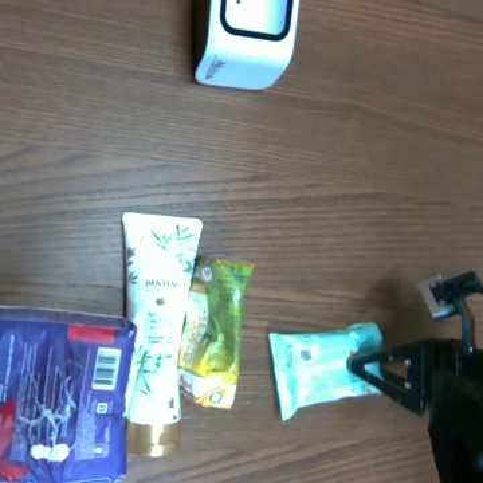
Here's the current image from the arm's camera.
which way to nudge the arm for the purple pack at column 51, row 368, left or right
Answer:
left
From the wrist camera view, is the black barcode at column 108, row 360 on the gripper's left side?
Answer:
yes
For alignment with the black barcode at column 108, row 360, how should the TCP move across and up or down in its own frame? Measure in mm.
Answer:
left by 70 mm, then down by 166 mm
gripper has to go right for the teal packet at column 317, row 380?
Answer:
yes
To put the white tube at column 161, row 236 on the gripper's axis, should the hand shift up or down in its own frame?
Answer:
down
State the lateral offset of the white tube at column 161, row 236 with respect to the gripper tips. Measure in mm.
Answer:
left by 32 mm
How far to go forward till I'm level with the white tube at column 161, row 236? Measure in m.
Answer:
0.302 m
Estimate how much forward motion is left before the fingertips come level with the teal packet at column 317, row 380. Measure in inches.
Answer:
11.0 in
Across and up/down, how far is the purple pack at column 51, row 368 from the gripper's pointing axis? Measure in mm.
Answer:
left by 111 mm, then down by 162 mm
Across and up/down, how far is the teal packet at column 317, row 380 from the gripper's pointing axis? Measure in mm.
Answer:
right by 129 mm, then down by 260 mm
